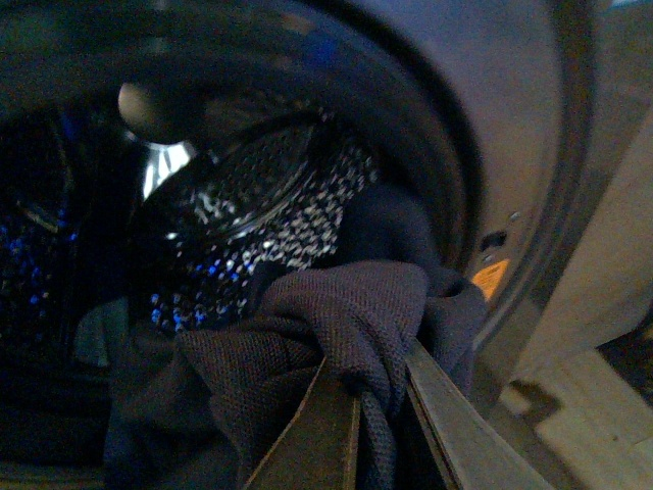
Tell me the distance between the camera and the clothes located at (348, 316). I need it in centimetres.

7.9

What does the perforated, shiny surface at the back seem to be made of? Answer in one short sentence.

It seems to be made of metal.

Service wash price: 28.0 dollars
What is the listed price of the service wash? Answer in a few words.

28.0 dollars

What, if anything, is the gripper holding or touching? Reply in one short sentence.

The gripper is pinching a piece of dark, textured fabric.

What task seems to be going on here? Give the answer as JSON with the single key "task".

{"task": "moving laundry into or out of a washing machine or dryer"}

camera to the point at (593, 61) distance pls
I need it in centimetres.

20.3

